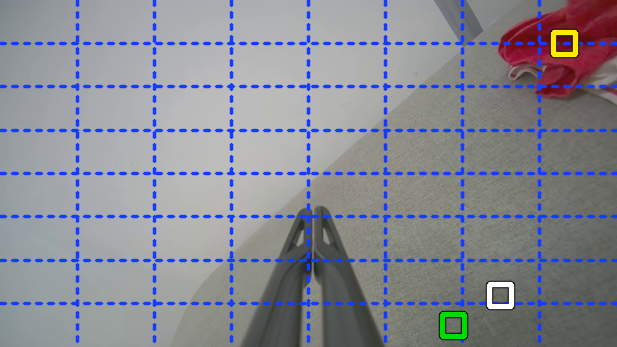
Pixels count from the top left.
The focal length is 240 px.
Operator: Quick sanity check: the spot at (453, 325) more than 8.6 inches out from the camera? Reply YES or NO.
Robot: NO.
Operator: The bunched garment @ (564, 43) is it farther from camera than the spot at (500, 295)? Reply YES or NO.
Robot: YES.
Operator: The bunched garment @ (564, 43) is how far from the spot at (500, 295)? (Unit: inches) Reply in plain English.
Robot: Close to 7.5 inches.
